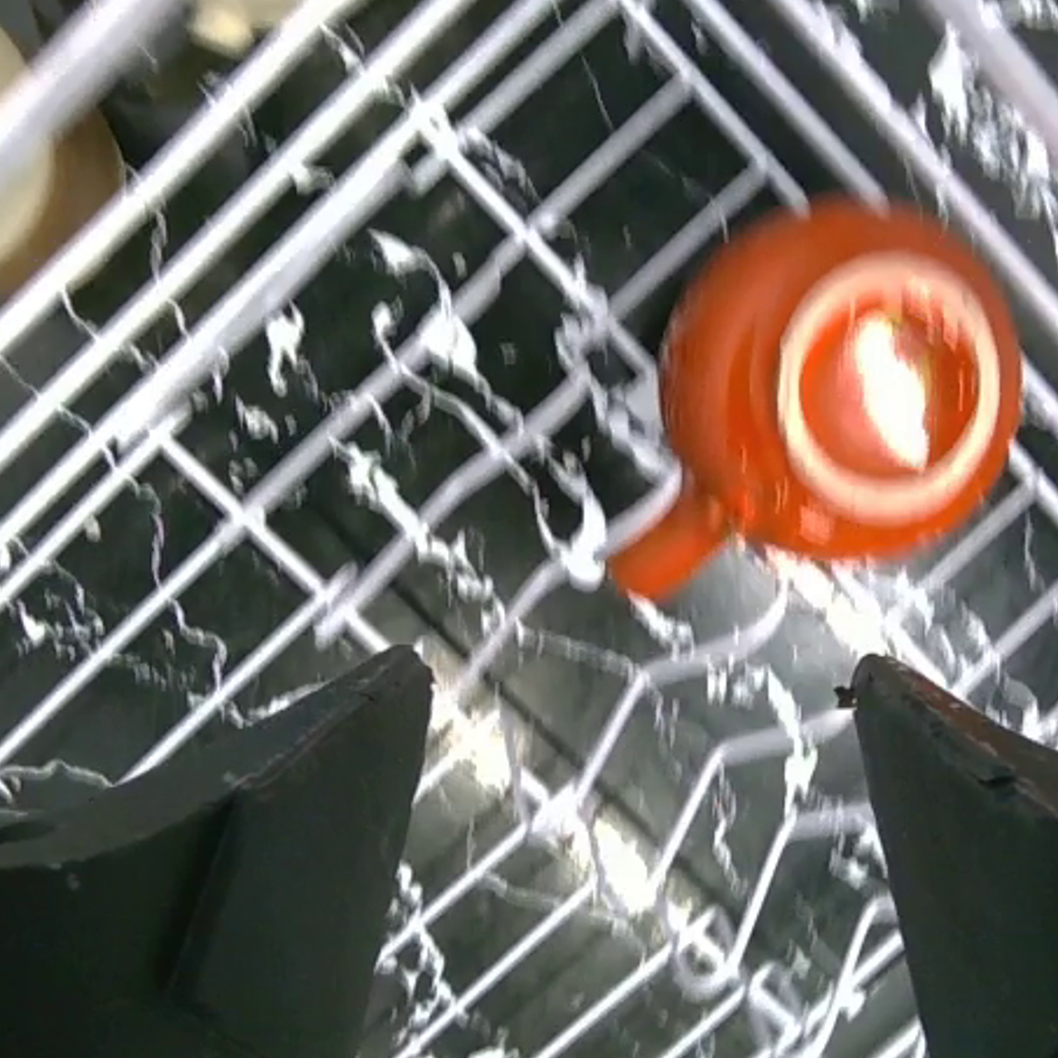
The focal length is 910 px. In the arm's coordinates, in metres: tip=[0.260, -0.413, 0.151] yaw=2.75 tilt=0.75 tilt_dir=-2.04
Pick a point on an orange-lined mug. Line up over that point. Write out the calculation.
Orange-lined mug: pixel (844, 377)
Going straight down, the gripper lands at: (626, 596)
Offset right in the image ~ 0.041 m
Offset up in the image ~ 0.050 m
Image right, in the arm's axes = (cos(yaw), sin(yaw)) = (cos(2.75), sin(2.75)) = (-0.924, 0.382)
Image up, in the arm's axes = (-sin(yaw), cos(yaw)) = (-0.382, -0.924)
Move = offset right * image right + offset up * image up = 0.041 * (-0.924, 0.382) + 0.050 * (-0.382, -0.924) = (-0.057, -0.031) m
New position = tip + move = (0.260, -0.413) + (-0.057, -0.031) = (0.203, -0.444) m
Length of the move = sqrt((-0.057)**2 + (-0.031)**2) = 0.065 m
Lined up before moving (within 0.02 m)? 0.065 >= 0.02, so no
